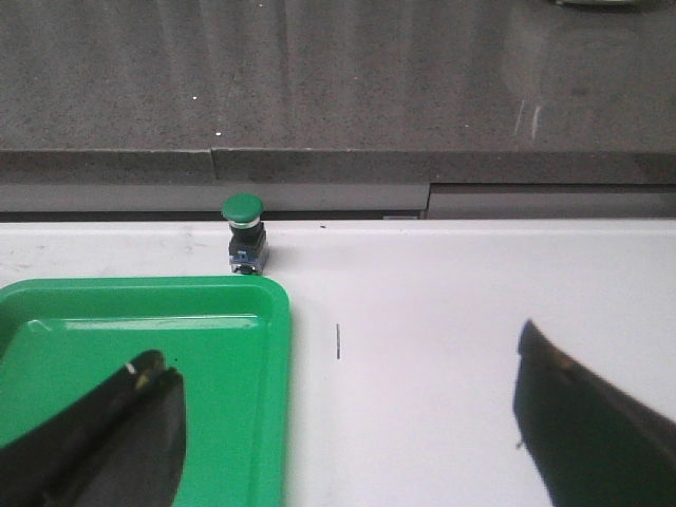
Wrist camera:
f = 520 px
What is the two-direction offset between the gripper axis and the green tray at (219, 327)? left 109 millimetres, down 165 millimetres
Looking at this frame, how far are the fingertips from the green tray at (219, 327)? 368 millimetres
